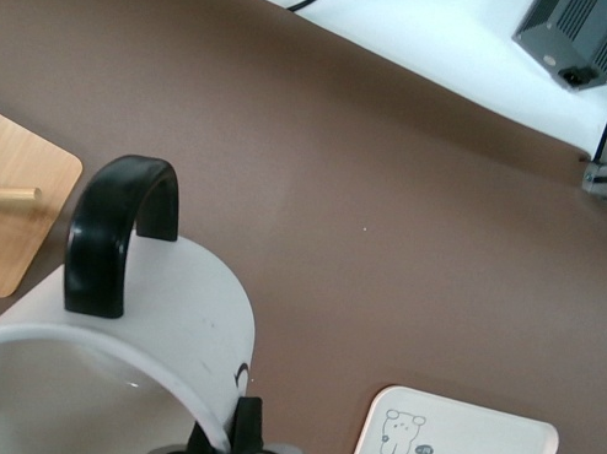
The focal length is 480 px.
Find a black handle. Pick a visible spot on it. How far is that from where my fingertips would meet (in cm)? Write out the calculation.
Where the fingertips would meet: at (232, 425), depth ≈ 16.4 cm
Black handle: at (133, 192), depth ≈ 12.0 cm
Forward = object depth - fingertip depth = 12.0 - 16.4 = -4.4 cm
Right of the fingertips ≈ -2.2 cm
Down from the fingertips ≈ -7.6 cm
Total distance = √(forward² + right² + down²) = √((-4.4)² + (-2.2)² + (-7.6)²) = 9.1 cm
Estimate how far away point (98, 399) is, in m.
0.19
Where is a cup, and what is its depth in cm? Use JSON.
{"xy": [125, 351], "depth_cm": 11.5}
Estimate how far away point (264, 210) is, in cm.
53.2
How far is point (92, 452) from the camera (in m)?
0.18
